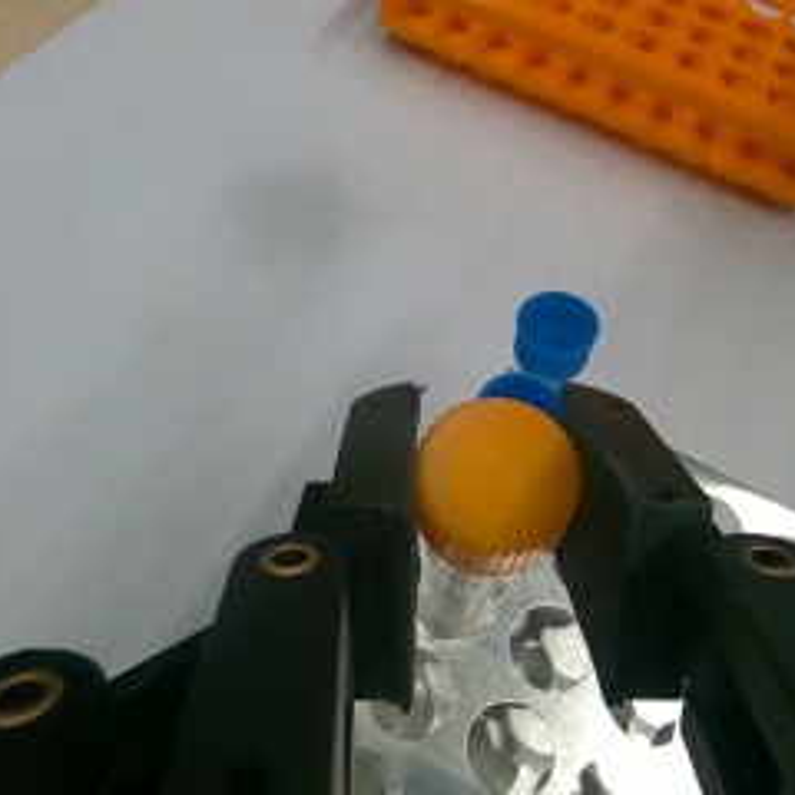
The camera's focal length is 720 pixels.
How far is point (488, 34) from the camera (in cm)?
35.0
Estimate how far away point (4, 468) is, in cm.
24.0
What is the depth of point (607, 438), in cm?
8.8
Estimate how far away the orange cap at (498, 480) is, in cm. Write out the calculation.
Real size ≈ 2.2 cm
Opposite edges: (498, 399), (498, 574)
Apparent size = 574 − 399 = 175 px
Distance = focal length × real size ÷ apparent size = 720 × 2.2 ÷ 175 = 9.1 cm
